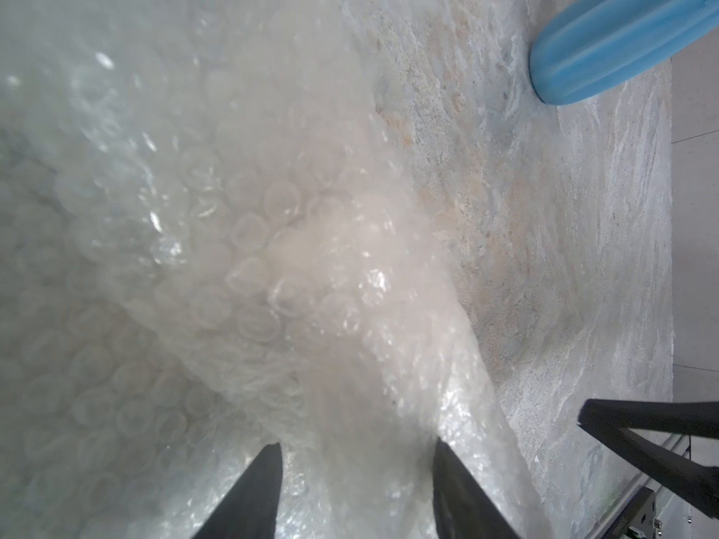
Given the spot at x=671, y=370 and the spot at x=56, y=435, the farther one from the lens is the spot at x=671, y=370.
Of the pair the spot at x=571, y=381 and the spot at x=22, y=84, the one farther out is the spot at x=571, y=381.
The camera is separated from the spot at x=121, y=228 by 90 millimetres.
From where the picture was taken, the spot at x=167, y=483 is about 94 millimetres away.
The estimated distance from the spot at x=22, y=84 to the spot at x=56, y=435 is 88 millimetres.
